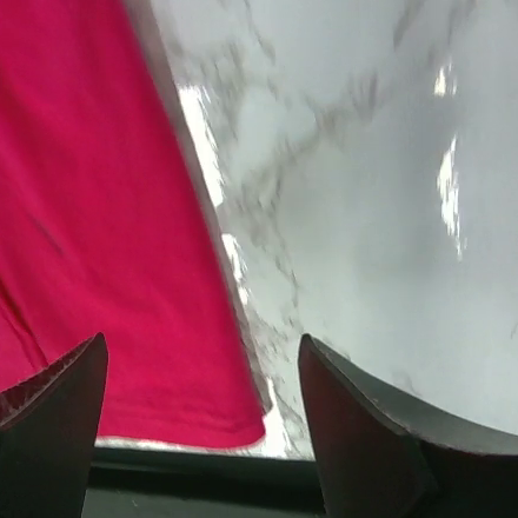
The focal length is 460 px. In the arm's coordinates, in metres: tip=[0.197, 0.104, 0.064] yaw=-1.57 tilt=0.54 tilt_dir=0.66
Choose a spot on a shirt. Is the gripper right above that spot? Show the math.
Shirt: at (33, 212)
Going straight down, the gripper lands at: (244, 283)
Error right in the picture ≈ -0.097 m
Error up in the picture ≈ 0.023 m
Picture right, in the arm's axes = (cos(yaw), sin(yaw)) = (cos(-1.57), sin(-1.57)) = (0.001, -1.000)
Picture up, in the arm's axes = (-sin(yaw), cos(yaw)) = (1.000, 0.001)
Move = error right * picture right + error up * picture up = -0.097 * (0.001, -1.000) + 0.023 * (1.000, 0.001) = (0.023, 0.097) m
Goal = tip + move = (0.197, 0.104) + (0.023, 0.097) = (0.220, 0.201) m
Length of the move = sqrt(0.023^2 + 0.097^2) = 0.100 m
Lined up (within 0.02 m)? 0.100 >= 0.02, so no
